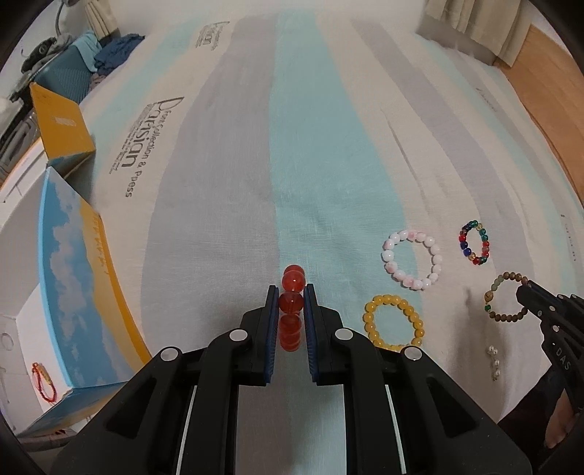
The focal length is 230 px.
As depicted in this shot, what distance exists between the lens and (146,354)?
0.544ft

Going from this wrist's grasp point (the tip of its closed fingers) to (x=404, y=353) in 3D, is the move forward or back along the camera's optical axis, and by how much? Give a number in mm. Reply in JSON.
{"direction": "back", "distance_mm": 70}

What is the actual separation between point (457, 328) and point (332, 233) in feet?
0.610

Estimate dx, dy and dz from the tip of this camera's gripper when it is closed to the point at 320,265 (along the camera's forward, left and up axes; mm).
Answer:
(85, -29, 11)

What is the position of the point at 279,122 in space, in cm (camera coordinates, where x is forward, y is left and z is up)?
(30.4, 1.6, 17.6)

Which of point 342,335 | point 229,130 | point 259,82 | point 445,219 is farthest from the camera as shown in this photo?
point 259,82

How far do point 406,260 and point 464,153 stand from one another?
0.289 metres

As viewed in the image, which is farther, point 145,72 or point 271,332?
point 145,72

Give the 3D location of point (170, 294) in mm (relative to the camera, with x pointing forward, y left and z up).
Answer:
(197, 119, -54)

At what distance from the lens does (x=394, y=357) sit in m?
0.066

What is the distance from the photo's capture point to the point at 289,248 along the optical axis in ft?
0.726

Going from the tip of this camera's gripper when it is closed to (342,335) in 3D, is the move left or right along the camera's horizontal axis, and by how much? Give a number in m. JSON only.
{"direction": "right", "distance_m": 0.019}

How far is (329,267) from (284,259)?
4.4 cm

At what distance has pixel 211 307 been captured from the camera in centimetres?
19.5

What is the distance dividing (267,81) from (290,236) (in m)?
0.347

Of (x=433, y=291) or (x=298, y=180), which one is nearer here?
(x=433, y=291)

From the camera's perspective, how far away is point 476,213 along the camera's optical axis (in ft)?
0.815

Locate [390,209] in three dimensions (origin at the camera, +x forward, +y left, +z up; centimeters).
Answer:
(24.3, -11.7, 3.6)

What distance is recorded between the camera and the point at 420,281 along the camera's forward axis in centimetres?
19.9

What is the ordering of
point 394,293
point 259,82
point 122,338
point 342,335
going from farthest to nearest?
point 259,82
point 394,293
point 122,338
point 342,335

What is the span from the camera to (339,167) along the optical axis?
0.268 meters

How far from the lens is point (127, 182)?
255mm

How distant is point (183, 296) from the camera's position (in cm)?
19.8

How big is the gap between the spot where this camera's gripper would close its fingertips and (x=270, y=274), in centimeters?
8.2

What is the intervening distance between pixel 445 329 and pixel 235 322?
0.729 feet

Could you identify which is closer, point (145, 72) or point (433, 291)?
point (433, 291)

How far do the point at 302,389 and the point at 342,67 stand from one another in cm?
61.2
